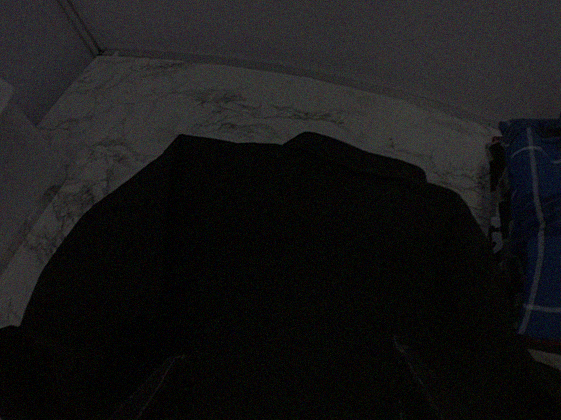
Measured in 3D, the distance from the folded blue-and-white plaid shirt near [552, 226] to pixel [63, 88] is 874 millimetres.
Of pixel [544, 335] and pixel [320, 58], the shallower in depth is pixel [544, 335].
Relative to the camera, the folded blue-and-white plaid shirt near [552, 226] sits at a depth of 158 millimetres.
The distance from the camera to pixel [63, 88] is 634 millimetres.
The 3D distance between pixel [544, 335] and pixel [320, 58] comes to 427 millimetres.
